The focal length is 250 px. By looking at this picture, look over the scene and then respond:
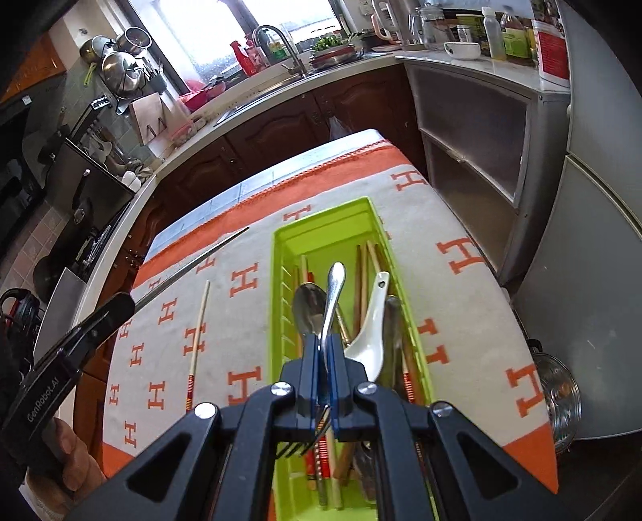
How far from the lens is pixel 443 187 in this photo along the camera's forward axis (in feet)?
2.989

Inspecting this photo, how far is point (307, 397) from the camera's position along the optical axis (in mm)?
75

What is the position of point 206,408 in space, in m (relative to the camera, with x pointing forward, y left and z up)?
(0.065, 0.037, -0.043)

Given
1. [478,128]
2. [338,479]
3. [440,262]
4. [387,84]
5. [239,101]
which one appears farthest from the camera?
[239,101]

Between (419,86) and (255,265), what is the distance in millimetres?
839

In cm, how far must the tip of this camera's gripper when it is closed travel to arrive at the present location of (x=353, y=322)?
10.2

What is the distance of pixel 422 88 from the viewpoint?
61.1 cm

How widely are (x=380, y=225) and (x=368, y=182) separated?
0.153m

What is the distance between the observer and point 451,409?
64 mm

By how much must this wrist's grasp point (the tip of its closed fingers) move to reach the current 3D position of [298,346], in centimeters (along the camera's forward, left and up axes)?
(10.0, 2.3, -3.1)

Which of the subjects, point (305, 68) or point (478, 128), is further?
point (305, 68)

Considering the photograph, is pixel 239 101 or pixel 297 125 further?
pixel 239 101

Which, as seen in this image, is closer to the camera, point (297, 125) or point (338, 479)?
point (338, 479)

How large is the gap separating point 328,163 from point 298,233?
216mm

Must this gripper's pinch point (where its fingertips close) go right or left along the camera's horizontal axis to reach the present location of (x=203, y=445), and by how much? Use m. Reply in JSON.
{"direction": "left", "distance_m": 0.034}

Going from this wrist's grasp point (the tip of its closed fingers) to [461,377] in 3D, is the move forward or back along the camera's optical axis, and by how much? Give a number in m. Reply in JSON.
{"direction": "forward", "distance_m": 0.032}

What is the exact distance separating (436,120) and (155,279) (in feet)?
3.147

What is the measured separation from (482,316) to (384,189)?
218mm

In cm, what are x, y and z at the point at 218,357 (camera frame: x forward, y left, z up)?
(26.5, 12.4, -9.8)

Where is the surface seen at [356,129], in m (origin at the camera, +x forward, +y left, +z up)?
(0.843, -0.139, 0.583)

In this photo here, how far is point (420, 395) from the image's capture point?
0.160m

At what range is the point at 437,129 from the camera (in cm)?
67.9

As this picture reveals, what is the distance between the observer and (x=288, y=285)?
259mm

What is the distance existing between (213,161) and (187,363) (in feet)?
2.756

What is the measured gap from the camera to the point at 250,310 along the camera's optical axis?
28.8cm

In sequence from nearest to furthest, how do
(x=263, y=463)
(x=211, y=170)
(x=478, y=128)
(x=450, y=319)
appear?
(x=263, y=463)
(x=450, y=319)
(x=478, y=128)
(x=211, y=170)

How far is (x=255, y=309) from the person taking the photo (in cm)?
28.7
